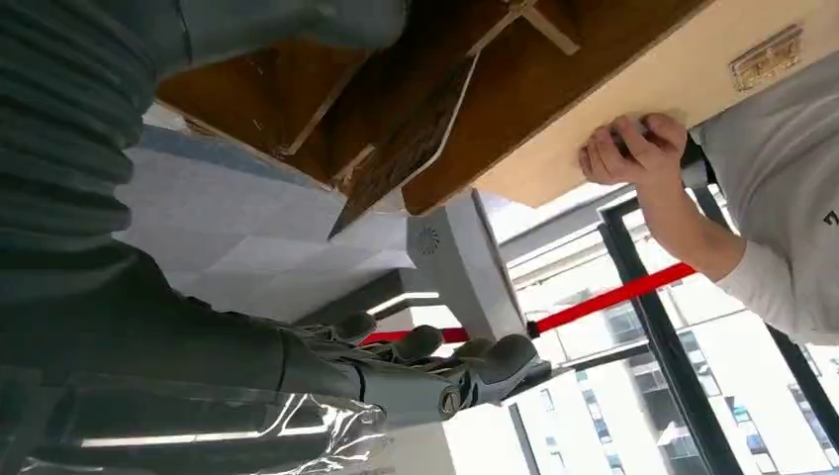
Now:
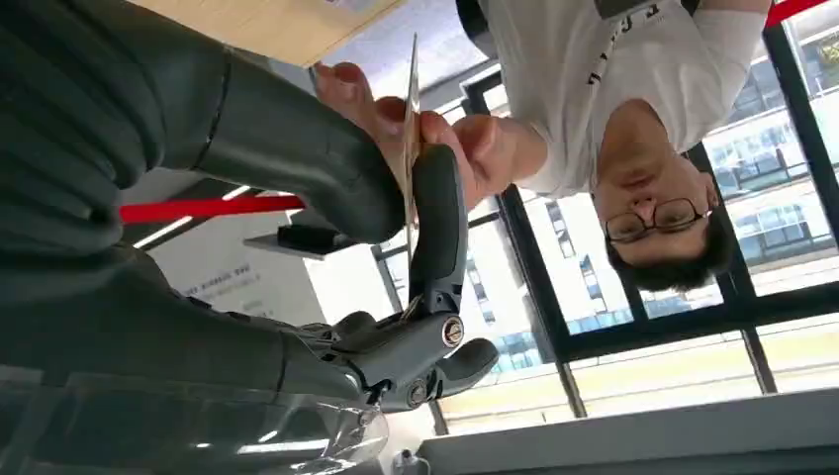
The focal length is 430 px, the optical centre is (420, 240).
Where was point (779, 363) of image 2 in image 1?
out of view
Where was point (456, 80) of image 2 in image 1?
[593, 206]
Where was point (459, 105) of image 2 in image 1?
[594, 229]
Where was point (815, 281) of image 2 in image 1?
out of view
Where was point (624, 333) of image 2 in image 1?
out of view
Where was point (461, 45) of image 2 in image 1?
hidden
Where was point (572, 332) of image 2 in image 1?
out of view
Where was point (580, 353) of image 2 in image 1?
out of view
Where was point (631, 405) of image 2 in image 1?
out of view
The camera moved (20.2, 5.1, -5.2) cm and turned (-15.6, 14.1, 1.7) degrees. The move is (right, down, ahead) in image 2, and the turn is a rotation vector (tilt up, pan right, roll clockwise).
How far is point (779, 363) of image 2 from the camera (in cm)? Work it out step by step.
Same point in image 1: out of view, so can't triangulate
Depth by eye ≈ 289.7 cm
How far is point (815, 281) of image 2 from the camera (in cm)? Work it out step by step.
Same point in image 1: out of view, so can't triangulate
Depth by eye ≈ 267.2 cm
